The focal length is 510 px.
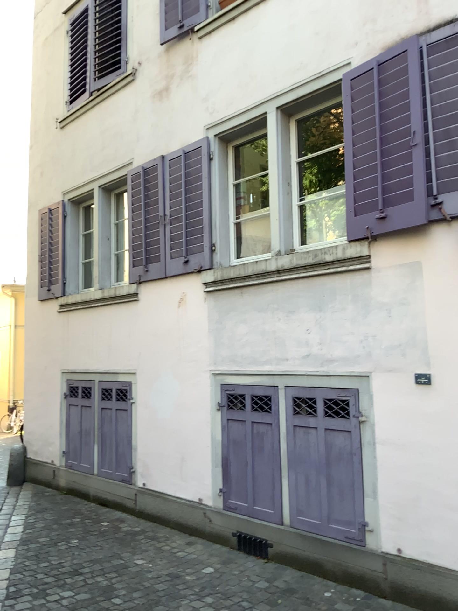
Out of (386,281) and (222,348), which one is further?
(222,348)

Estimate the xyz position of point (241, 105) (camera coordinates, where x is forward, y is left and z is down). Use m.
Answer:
(4.85, -0.11, -1.90)

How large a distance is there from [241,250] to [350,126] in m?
1.48

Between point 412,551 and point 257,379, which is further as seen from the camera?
point 257,379

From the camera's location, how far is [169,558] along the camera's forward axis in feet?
14.1

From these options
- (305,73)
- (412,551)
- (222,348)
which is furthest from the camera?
(222,348)

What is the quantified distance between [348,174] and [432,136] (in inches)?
26.3

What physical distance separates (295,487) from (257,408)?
73 cm

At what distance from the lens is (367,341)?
151 inches

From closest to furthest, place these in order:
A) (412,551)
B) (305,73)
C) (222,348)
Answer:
(412,551) < (305,73) < (222,348)

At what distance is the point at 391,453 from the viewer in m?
3.64

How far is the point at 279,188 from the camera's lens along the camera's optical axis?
14.7ft

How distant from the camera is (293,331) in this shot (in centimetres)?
429

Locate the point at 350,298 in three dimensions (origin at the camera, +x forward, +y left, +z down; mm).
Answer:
(3951, -941, -42)

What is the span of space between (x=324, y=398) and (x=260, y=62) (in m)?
3.12

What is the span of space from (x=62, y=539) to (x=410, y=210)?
417 centimetres

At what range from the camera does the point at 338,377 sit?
13.0 feet

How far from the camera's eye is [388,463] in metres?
3.65

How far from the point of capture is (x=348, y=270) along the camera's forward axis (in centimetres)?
398

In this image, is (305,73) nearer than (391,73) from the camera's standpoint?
No

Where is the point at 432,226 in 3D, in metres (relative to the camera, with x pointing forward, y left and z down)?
(3.51, -1.40, -0.53)

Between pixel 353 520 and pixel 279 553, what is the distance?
0.80m

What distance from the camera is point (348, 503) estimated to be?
3869mm
